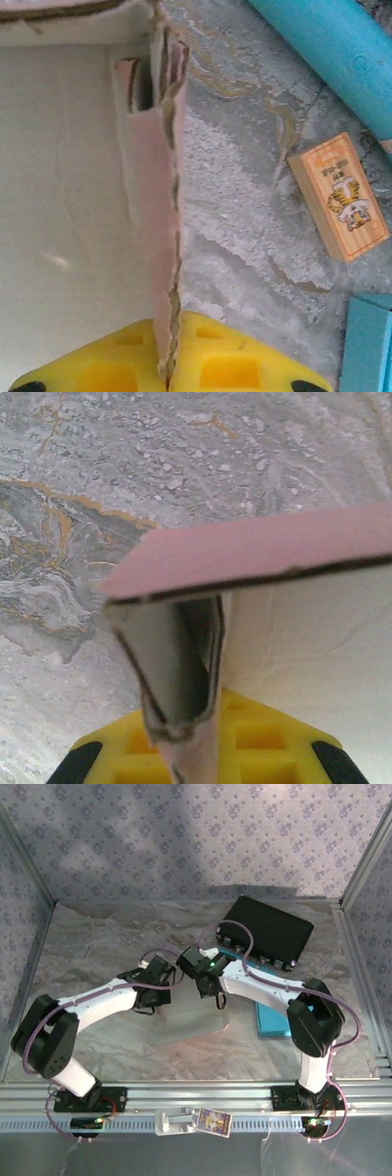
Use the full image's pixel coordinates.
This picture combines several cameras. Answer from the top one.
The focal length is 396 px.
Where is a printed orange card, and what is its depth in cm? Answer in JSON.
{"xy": [341, 196], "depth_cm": 19.6}
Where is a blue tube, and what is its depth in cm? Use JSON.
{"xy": [343, 48], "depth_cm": 18.1}
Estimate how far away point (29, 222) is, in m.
0.138
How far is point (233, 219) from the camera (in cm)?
19.8
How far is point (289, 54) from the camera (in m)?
0.207
